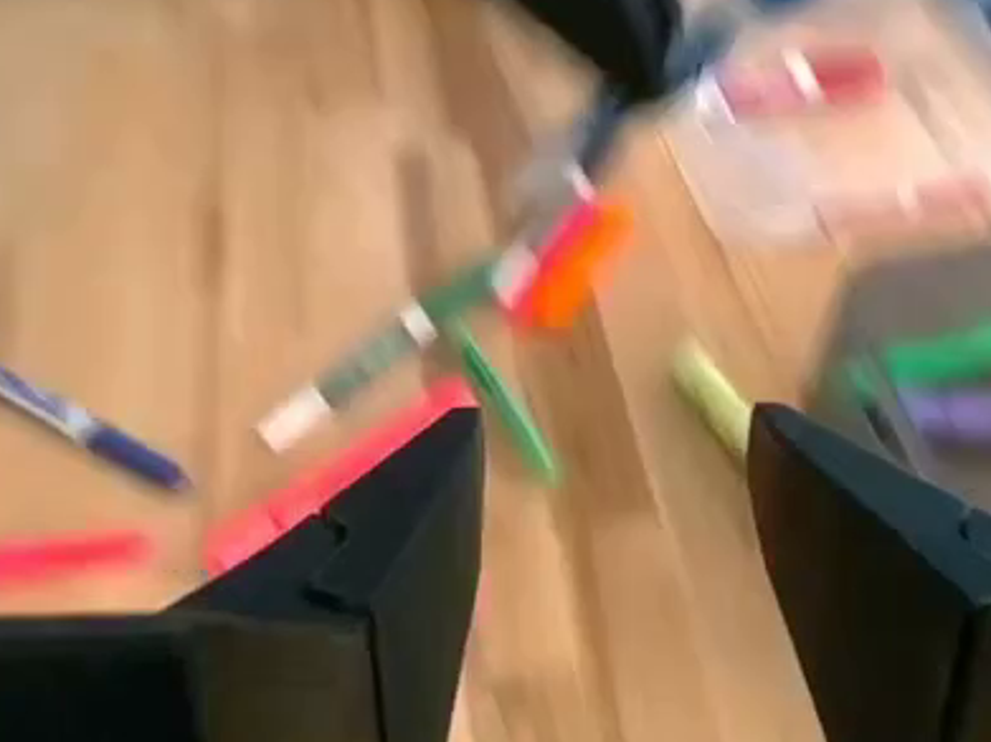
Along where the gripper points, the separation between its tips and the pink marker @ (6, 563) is 6.1 inches.
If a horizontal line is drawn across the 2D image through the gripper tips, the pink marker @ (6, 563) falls below it.
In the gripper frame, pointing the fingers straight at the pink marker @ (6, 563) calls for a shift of 8.5 inches to the left and 5.8 inches down.
